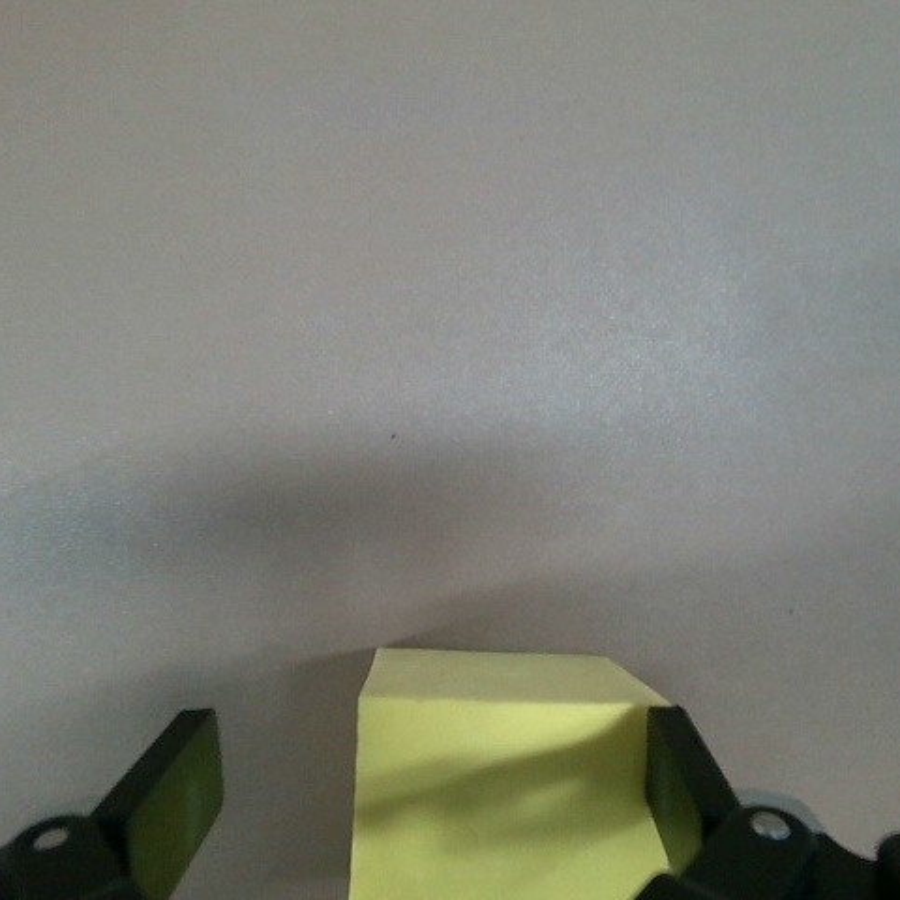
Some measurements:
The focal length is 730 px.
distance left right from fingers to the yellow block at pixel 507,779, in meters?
Right by 0.016m
